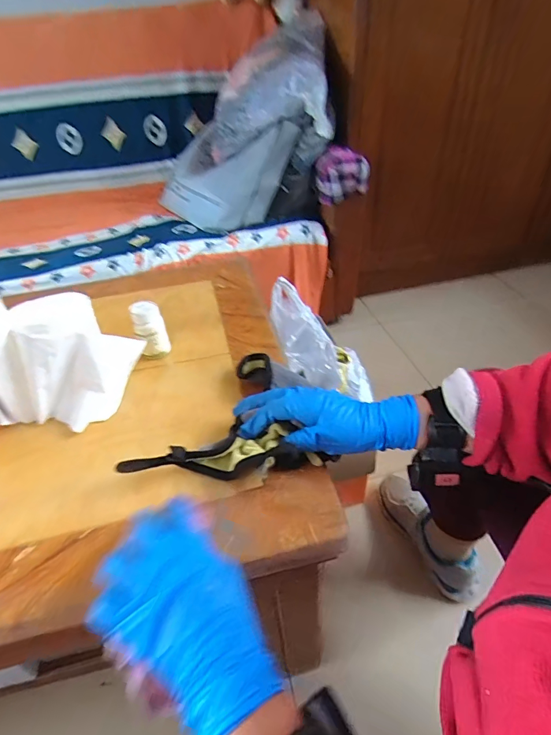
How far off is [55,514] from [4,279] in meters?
0.926

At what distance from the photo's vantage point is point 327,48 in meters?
1.159

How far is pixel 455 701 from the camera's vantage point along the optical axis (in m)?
0.374

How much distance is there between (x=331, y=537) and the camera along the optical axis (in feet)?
1.255

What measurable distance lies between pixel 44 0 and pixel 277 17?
74.1 cm

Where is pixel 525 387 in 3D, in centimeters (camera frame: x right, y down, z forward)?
(24.1, 1.9, 38.9)

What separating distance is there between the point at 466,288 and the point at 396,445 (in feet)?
4.451

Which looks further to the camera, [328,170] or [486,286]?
[486,286]

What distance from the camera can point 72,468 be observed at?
45.4 cm

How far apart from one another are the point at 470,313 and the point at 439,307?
0.133 meters

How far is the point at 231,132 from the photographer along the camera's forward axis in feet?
3.839

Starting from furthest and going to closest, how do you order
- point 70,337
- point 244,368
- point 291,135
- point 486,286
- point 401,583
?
point 486,286 → point 291,135 → point 401,583 → point 244,368 → point 70,337

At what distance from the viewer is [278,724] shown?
0.256 metres

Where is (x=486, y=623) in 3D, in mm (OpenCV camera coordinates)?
(132, 160, 253)

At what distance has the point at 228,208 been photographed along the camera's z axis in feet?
3.839

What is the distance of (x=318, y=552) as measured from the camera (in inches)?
14.87

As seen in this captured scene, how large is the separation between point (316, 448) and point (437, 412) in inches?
5.09

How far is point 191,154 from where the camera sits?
127.7 cm

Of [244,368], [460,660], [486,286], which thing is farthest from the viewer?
[486,286]

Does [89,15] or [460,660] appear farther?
[89,15]

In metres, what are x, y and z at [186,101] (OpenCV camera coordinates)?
(-0.296, -0.888, 1.349)

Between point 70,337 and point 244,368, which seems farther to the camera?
point 244,368

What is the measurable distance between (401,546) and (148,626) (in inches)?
25.26
